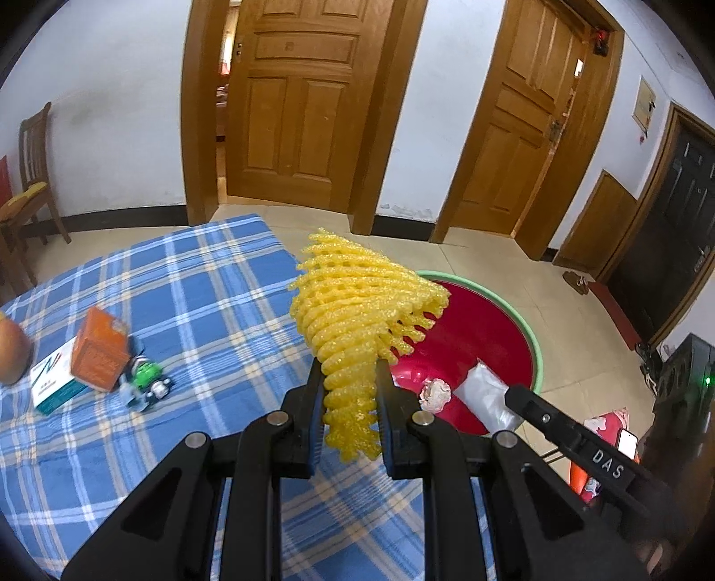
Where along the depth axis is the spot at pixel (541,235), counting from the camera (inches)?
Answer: About 62.0 in
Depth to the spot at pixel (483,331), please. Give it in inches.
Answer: About 15.4 in
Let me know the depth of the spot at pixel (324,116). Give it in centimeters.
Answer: About 118.2 cm
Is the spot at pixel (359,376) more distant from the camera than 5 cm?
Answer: Yes
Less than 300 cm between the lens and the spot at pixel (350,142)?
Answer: Yes
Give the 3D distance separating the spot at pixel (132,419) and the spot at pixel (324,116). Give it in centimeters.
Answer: About 144.6 cm
